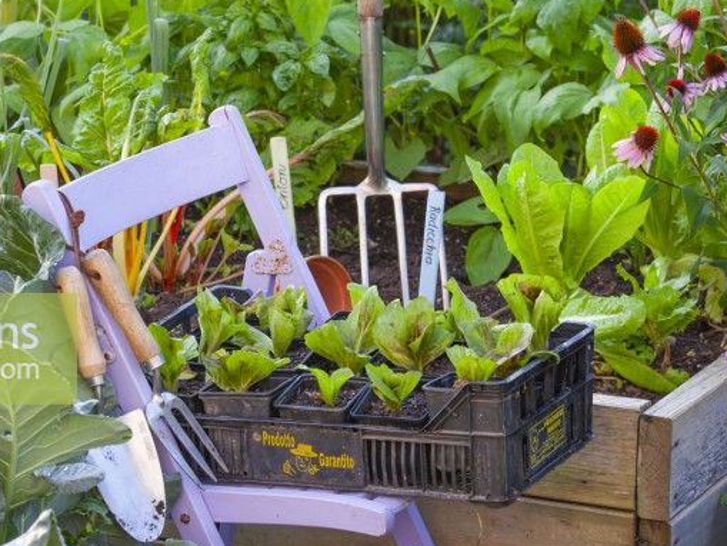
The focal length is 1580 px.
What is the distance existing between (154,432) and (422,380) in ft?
1.17

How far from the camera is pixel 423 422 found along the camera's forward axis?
6.57 ft

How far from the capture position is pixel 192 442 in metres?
2.11

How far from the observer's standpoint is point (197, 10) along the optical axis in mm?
3406

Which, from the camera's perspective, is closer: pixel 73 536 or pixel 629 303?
pixel 73 536

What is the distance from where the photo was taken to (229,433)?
210 cm

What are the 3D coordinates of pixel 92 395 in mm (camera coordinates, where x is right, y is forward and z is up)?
(-346, 2003, -156)

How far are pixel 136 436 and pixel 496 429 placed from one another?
1.47ft

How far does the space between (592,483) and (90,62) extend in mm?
1414

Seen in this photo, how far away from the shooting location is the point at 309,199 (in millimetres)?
3213

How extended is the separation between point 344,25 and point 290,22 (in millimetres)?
114

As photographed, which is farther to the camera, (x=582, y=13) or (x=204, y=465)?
(x=582, y=13)

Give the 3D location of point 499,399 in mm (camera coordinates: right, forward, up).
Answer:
(166, 1939, -155)

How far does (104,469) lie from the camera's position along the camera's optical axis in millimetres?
1942

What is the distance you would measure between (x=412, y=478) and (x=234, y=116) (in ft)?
2.11

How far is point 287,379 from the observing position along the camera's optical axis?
211 cm

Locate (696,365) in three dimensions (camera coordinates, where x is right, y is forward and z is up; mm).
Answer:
(555, 2655, -154)

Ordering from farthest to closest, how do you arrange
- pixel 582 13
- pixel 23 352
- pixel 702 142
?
1. pixel 582 13
2. pixel 702 142
3. pixel 23 352

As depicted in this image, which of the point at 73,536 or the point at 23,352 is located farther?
the point at 73,536

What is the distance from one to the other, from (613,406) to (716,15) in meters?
0.91

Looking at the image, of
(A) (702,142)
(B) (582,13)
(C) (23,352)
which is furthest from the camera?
(B) (582,13)

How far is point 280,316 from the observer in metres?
2.19

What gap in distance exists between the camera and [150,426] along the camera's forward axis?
2048 millimetres
